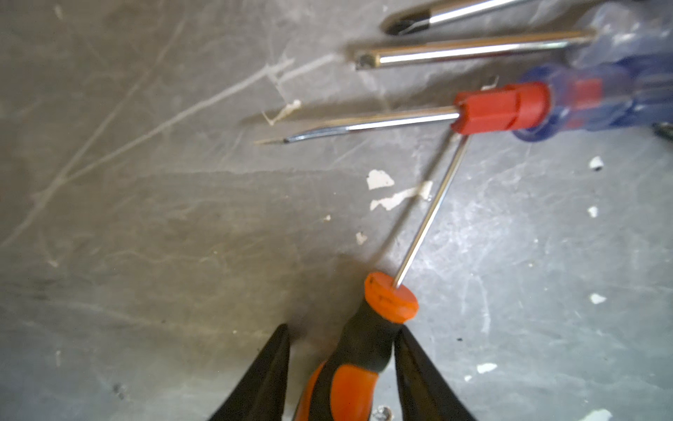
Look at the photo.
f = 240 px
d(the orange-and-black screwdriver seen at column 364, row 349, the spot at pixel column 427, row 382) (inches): 0.9
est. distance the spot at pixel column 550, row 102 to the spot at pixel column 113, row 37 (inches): 5.2
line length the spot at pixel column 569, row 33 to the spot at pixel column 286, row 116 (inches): 3.7
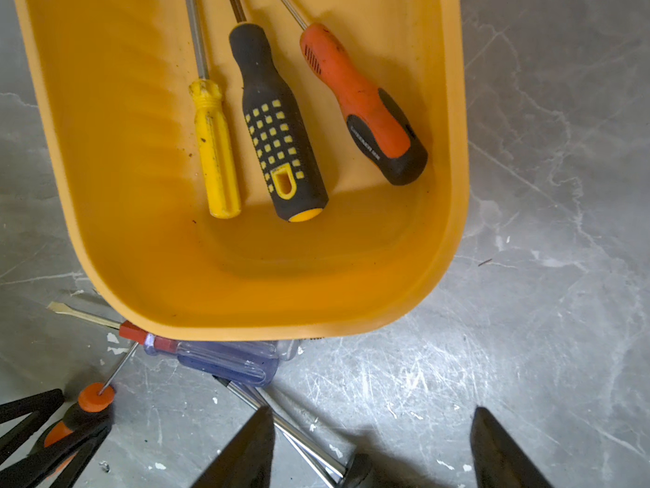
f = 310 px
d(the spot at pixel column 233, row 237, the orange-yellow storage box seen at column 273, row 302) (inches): 2.6
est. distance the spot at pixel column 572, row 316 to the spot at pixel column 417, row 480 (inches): 5.2
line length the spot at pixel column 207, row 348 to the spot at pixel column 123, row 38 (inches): 6.3
